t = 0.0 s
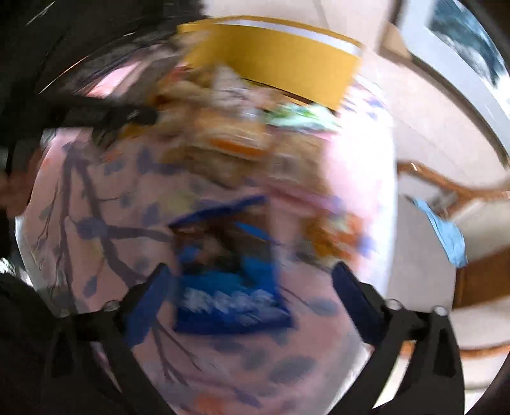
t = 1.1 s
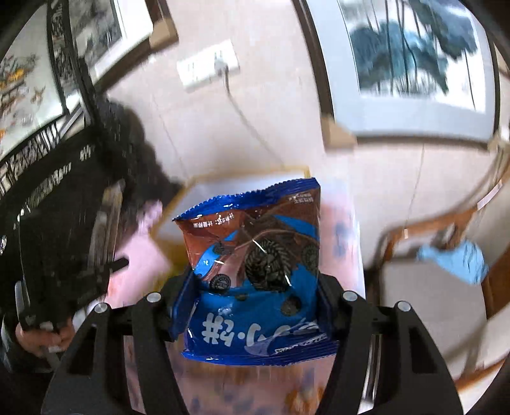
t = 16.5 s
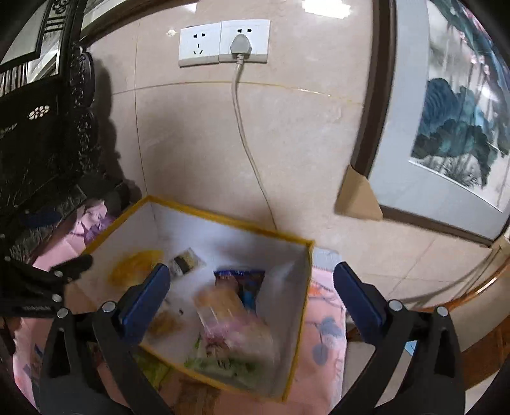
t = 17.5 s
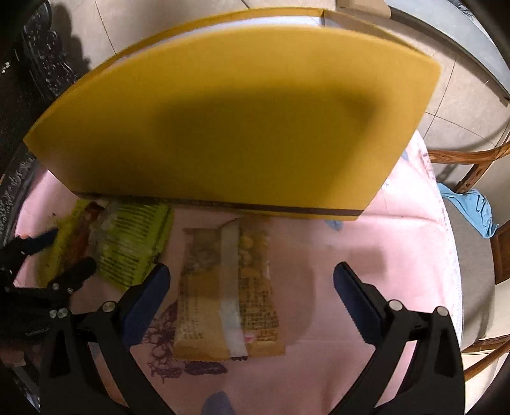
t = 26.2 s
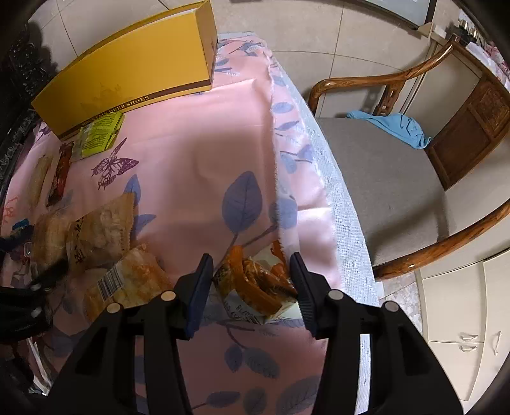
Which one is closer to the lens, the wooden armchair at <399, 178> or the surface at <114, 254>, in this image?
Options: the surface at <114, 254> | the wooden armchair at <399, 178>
the surface at <114, 254>
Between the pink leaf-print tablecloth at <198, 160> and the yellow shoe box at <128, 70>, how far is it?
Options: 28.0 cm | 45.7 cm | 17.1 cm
17.1 cm
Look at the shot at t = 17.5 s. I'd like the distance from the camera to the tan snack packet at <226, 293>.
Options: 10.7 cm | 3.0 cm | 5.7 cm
10.7 cm
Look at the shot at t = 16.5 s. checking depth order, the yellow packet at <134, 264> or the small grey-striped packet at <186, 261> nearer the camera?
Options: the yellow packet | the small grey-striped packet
the yellow packet
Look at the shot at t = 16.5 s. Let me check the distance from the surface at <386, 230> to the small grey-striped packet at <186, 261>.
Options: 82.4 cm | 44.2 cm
44.2 cm
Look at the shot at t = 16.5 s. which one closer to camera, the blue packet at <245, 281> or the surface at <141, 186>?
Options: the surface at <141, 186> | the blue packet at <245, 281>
the blue packet at <245, 281>
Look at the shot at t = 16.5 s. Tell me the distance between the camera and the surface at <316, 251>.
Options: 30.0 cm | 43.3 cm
43.3 cm
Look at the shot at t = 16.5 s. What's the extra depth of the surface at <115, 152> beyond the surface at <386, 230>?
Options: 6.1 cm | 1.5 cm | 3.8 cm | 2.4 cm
6.1 cm
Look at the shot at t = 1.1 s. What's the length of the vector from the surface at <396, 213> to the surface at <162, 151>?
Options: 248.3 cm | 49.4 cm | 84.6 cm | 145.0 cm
84.6 cm
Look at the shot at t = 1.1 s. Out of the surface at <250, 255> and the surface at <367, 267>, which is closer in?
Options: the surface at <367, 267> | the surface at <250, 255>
the surface at <250, 255>
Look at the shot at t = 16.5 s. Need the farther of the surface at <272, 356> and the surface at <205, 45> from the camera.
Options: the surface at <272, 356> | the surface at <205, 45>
the surface at <205, 45>
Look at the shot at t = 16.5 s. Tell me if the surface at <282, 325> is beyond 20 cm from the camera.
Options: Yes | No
Yes
